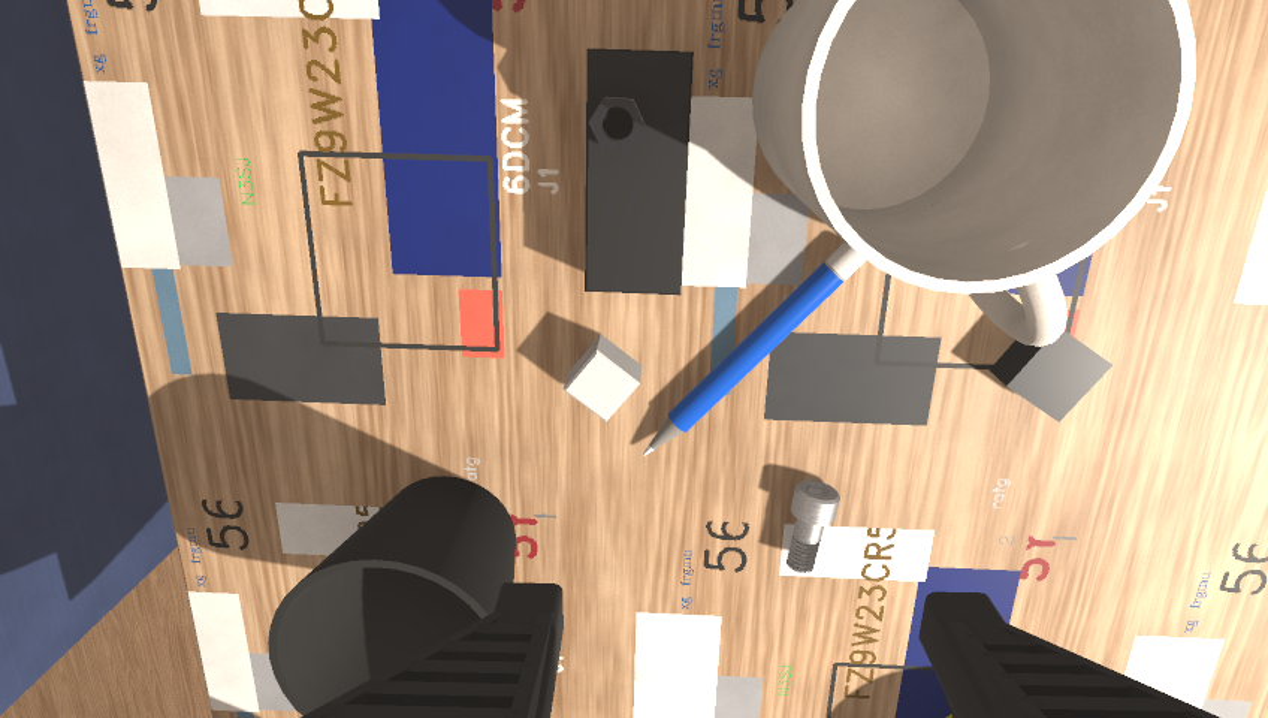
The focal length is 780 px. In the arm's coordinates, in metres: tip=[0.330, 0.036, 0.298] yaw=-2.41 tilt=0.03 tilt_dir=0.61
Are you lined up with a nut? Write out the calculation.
Nut: pixel (598, 123)
Where the gripper would land: (695, 267)
Gap right in the picture ≈ -0.036 m
Gap up in the picture ≈ 0.055 m
Picture right, in the arm's axes = (cos(yaw), sin(yaw)) = (cos(-2.41), sin(-2.41)) = (-0.744, -0.668)
Picture up, in the arm's axes = (-sin(yaw), cos(yaw)) = (0.668, -0.744)
Move = gap right * picture right + gap up * picture up = -0.036 * (-0.744, -0.668) + 0.055 * (0.668, -0.744) = (0.064, -0.017) m
New position = tip + move = (0.330, 0.036) + (0.064, -0.017) = (0.394, 0.019) m
Length of the move = sqrt(0.064^2 + (-0.017)^2) = 0.066 m
Lined up (within 0.02 m)? 0.066 >= 0.02, so no
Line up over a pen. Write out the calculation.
Pen: pixel (758, 343)
Where the gripper would land: (695, 267)
Gap right in the picture ≈ 0.025 m
Gap up in the picture ≈ -0.026 m
Picture right, in the arm's axes = (cos(yaw), sin(yaw)) = (cos(-2.41), sin(-2.41)) = (-0.744, -0.668)
Picture up, in the arm's axes = (-sin(yaw), cos(yaw)) = (0.668, -0.744)
Move = gap right * picture right + gap up * picture up = 0.025 * (-0.744, -0.668) + (-0.026) * (0.668, -0.744) = (-0.036, 0.003) m
New position = tip + move = (0.330, 0.036) + (-0.036, 0.003) = (0.294, 0.039) m
Length of the move = sqrt((-0.036)^2 + 0.003^2) = 0.036 m
Already lined up (within 0.02 m)? 0.036 >= 0.02, so no
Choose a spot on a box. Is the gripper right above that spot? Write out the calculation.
Box: pixel (639, 175)
Where the gripper would land: (695, 267)
Gap right in the picture ≈ -0.023 m
Gap up in the picture ≈ 0.038 m
Picture right, in the arm's axes = (cos(yaw), sin(yaw)) = (cos(-2.41), sin(-2.41)) = (-0.744, -0.668)
Picture up, in the arm's axes = (-sin(yaw), cos(yaw)) = (0.668, -0.744)
Move = gap right * picture right + gap up * picture up = -0.023 * (-0.744, -0.668) + 0.038 * (0.668, -0.744) = (0.042, -0.013) m
New position = tip + move = (0.330, 0.036) + (0.042, -0.013) = (0.372, 0.023) m
Length of the move = sqrt(0.042^2 + (-0.013)^2) = 0.044 m
Lined up (within 0.02 m)? 0.044 >= 0.02, so no
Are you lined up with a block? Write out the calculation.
Block: pixel (603, 377)
Where the gripper would land: (695, 267)
Gap right in the picture ≈ -0.035 m
Gap up in the picture ≈ -0.039 m
Picture right, in the arm's axes = (cos(yaw), sin(yaw)) = (cos(-2.41), sin(-2.41)) = (-0.744, -0.668)
Picture up, in the arm's axes = (-sin(yaw), cos(yaw)) = (0.668, -0.744)
Move = gap right * picture right + gap up * picture up = -0.035 * (-0.744, -0.668) + (-0.039) * (0.668, -0.744) = (0.000, 0.052) m
New position = tip + move = (0.330, 0.036) + (0.000, 0.052) = (0.330, 0.088) m
Length of the move = sqrt(0.000^2 + 0.052^2) = 0.052 m
Lined up (within 0.02 m)? 0.052 >= 0.02, so no
